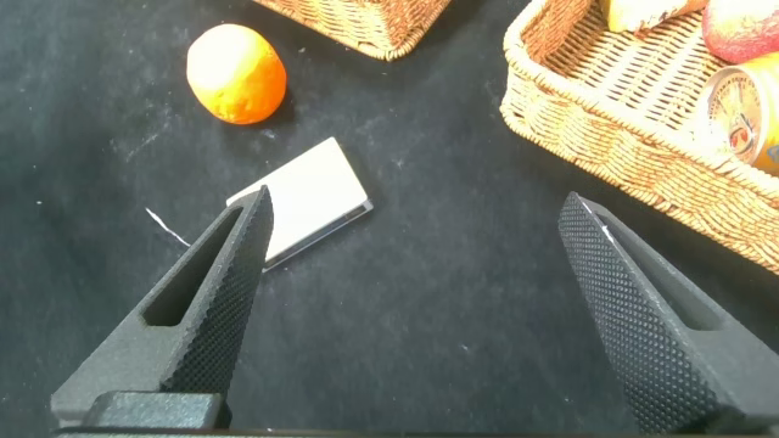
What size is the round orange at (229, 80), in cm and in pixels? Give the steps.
Actual size: about 7.0 cm
Endpoints: (205, 106), (268, 42)
Size in pixels = sqrt((268 - 205)^2 + (106 - 42)^2) = 90 px
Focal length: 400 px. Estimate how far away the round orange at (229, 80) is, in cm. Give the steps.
Distance = focal length * actual size / size in pixels = 400 * 7.0 / 90 = 31.1 cm
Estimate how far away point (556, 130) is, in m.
0.26
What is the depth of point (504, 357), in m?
0.24
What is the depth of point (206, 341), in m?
0.08
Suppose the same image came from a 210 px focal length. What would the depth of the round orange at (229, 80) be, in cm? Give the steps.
Distance = focal length * actual size / size in pixels = 210 * 7.0 / 90 = 16.3 cm
